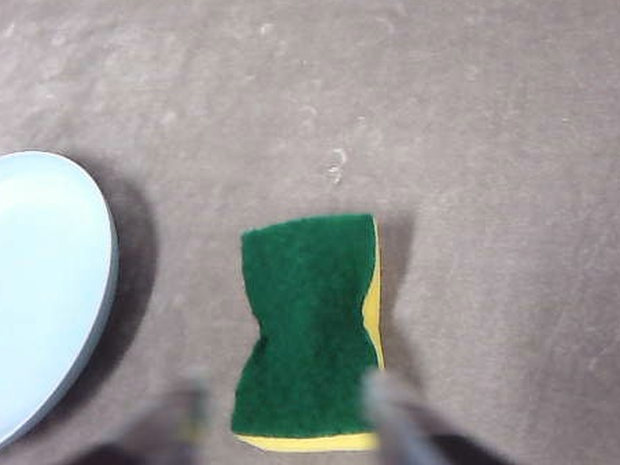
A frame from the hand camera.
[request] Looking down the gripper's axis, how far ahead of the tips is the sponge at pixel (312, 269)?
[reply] 0.144 m.
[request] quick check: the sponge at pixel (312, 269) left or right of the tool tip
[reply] Right.
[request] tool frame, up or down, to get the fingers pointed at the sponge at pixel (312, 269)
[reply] Down.
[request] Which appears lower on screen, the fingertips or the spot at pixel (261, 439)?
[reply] The spot at pixel (261, 439).
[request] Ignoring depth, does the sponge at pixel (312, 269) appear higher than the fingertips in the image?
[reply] Yes.
